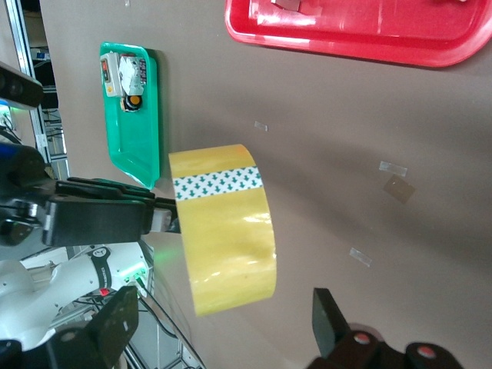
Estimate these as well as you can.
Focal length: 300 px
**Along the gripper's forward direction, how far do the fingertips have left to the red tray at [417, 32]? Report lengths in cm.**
15.0 cm from the fingertips.

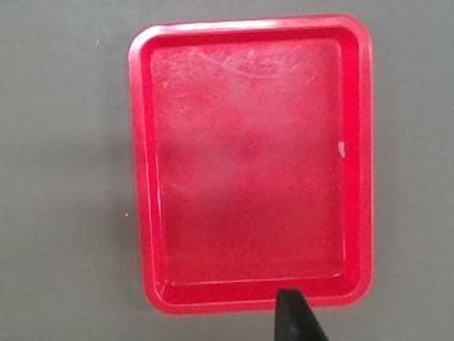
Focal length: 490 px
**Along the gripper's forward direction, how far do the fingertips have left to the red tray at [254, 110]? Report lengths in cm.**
40.3 cm from the fingertips.

